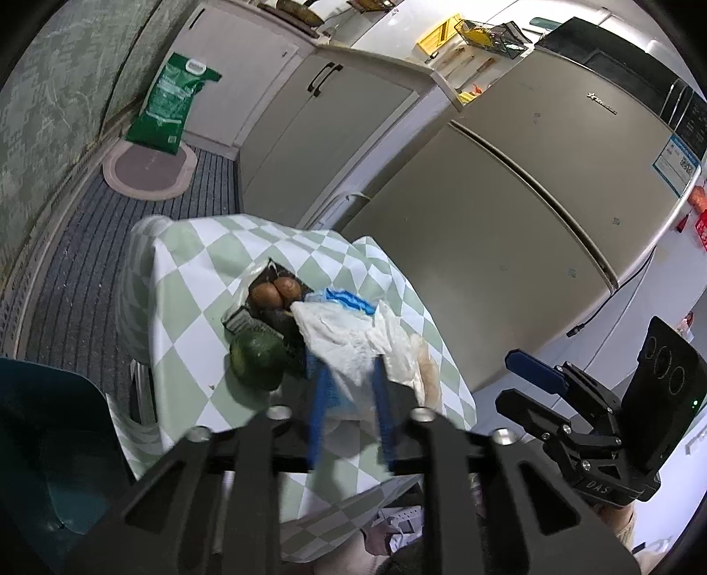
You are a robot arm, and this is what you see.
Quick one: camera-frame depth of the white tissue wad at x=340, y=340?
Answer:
about 4.9 in
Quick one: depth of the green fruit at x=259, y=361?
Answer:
about 4.6 in
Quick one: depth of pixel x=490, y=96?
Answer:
about 14.1 in
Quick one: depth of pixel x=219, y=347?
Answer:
about 5.1 in
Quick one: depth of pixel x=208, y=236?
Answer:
about 6.5 in
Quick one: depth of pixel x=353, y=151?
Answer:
about 19.6 in
